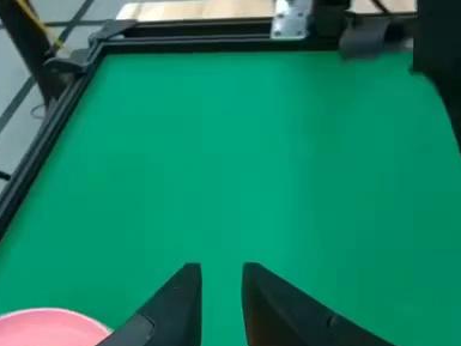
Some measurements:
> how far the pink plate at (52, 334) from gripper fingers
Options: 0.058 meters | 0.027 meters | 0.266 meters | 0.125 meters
0.266 meters
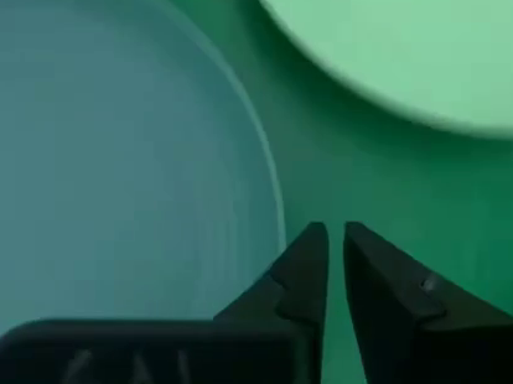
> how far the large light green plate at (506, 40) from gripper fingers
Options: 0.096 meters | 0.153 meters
0.153 meters
